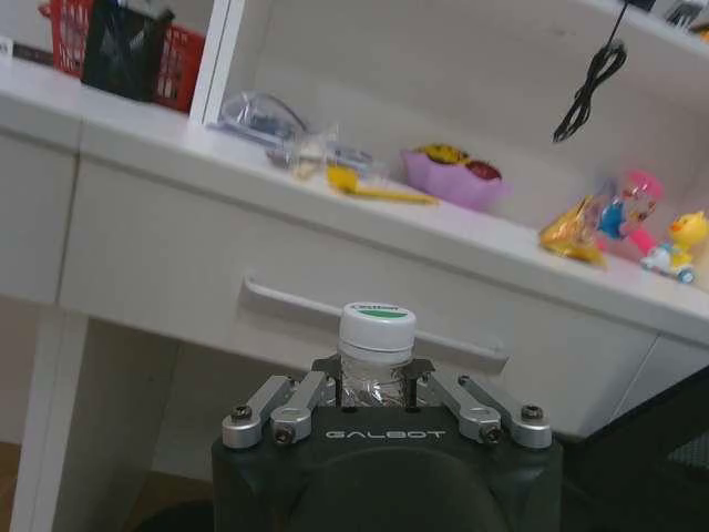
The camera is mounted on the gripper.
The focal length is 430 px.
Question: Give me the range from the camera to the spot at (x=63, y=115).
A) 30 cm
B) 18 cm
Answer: A) 30 cm

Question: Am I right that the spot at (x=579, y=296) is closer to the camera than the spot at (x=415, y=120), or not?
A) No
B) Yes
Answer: B) Yes

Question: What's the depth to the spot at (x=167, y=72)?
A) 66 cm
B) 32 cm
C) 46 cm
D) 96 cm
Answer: A) 66 cm

